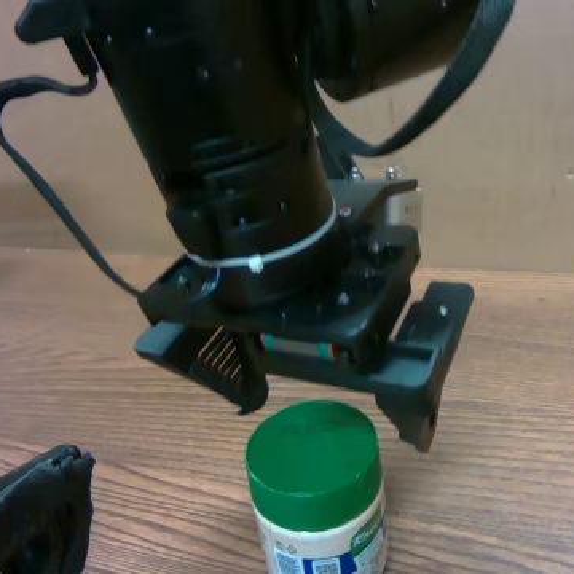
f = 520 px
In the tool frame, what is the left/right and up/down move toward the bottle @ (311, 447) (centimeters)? left: 2.5 centimeters, down: 10.5 centimeters
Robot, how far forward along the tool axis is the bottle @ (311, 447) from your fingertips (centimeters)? 12.4 centimeters
